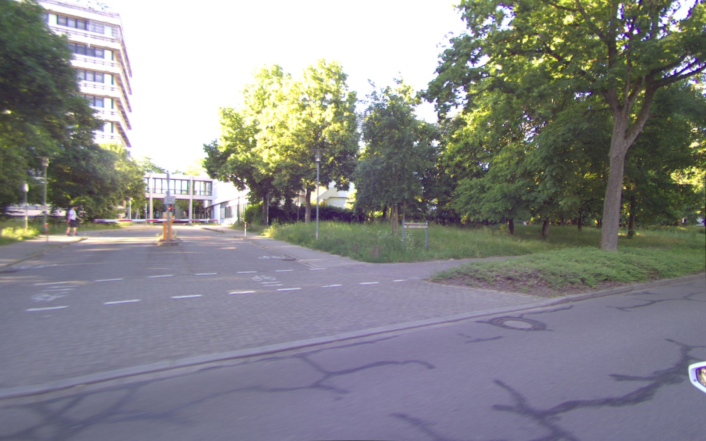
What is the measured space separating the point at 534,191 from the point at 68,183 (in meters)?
34.9

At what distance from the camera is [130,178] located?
38.2 m

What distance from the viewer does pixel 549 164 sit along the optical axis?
645 inches

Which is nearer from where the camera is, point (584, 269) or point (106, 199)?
point (584, 269)

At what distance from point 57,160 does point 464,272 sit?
33589 mm

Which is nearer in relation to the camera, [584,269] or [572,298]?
[572,298]

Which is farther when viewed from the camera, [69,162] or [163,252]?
[69,162]

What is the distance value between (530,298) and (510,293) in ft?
1.29

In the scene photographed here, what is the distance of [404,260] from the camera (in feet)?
38.8

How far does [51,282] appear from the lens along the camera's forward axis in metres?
7.30

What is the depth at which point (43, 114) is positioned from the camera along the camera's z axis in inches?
605

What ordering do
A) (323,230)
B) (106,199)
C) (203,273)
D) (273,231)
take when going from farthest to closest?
(106,199), (273,231), (323,230), (203,273)

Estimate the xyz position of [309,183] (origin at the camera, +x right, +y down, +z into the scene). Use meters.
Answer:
(-3.01, -2.49, 23.82)

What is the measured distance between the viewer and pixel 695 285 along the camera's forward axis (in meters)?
9.19

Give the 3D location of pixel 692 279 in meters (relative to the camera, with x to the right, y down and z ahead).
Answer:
(9.66, 1.54, 10.39)

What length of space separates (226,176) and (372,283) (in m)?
22.6

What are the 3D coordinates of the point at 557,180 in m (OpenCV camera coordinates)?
(9.46, -1.93, 16.91)

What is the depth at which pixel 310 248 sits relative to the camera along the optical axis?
14.2 meters

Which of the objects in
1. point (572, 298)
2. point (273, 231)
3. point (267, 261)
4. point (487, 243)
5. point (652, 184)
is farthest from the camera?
point (652, 184)

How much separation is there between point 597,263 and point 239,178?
1038 inches

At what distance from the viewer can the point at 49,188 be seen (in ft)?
96.7

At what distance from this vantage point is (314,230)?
17.2 metres

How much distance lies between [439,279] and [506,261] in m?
1.74
